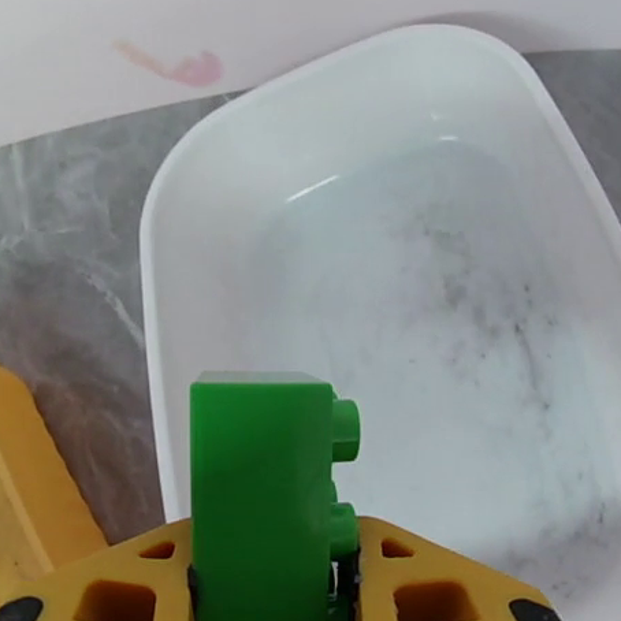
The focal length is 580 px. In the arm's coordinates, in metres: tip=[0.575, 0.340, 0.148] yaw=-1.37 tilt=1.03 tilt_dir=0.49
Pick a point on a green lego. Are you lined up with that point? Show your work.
Green lego: pixel (257, 494)
Spot straight below the gripper: (282, 542)
Gap right in the image ≈ 0.006 m (as if seen from straight overhead; perspective puts the point's pixel left of the landing spot)
Gap up in the image ≈ 0.007 m
Image right, in the arm's axes = (cos(yaw), sin(yaw)) = (cos(-1.37), sin(-1.37)) = (0.199, -0.980)
Image up, in the arm's axes = (-sin(yaw), cos(yaw)) = (0.980, 0.199)
Move = gap right × image right + gap up × image up = 0.006 × (0.199, -0.980) + 0.007 × (0.980, 0.199) = (0.008, -0.004) m
Target = tip + move = (0.575, 0.340) + (0.008, -0.004) = (0.583, 0.336) m
Distance to move = √(0.008² + (-0.004)²) = 0.009 m
Lined up (within 0.02 m)? 0.009 < 0.02, so yes
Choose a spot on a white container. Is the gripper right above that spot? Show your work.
White container: pixel (181, 178)
Spot straight below the gripper: (282, 542)
Gap right in the image ≈ -0.076 m
Gap up in the image ≈ 0.142 m
Image right, in the arm's axes = (cos(yaw), sin(yaw)) = (cos(-1.37), sin(-1.37)) = (0.199, -0.980)
Image up, in the arm's axes = (-sin(yaw), cos(yaw)) = (0.980, 0.199)
Move = gap right × image right + gap up × image up = -0.076 × (0.199, -0.980) + 0.142 × (0.980, 0.199) = (0.124, 0.103) m
Target = tip + move = (0.575, 0.340) + (0.124, 0.103) = (0.699, 0.443) m
Distance to move = √(0.124² + 0.103²) = 0.161 m
Lined up (within 0.02 m)? 0.161 ≥ 0.02, so no
